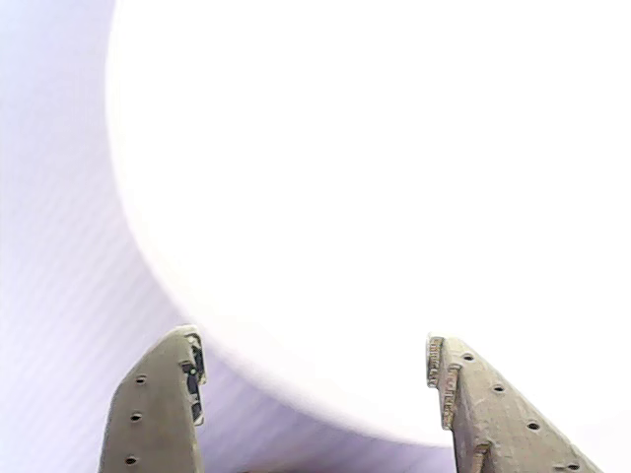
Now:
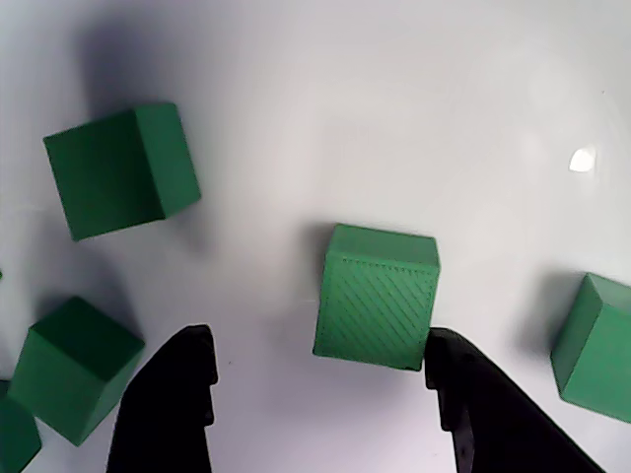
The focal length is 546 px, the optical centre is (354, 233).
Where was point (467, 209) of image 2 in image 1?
out of view
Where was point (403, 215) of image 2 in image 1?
out of view
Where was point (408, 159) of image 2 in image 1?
out of view
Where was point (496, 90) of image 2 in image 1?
out of view
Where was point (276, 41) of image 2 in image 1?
out of view
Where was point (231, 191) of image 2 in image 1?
out of view
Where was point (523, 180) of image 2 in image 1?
out of view
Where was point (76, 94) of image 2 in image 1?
out of view
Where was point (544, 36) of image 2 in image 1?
out of view
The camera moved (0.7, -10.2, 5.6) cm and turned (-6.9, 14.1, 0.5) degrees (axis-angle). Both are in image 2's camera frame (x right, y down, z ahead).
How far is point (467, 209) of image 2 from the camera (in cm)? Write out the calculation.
Same point in image 1: out of view, so can't triangulate
Depth ~ 10.3 cm
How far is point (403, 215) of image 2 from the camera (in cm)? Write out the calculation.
Same point in image 1: out of view, so can't triangulate
Depth ~ 10.5 cm
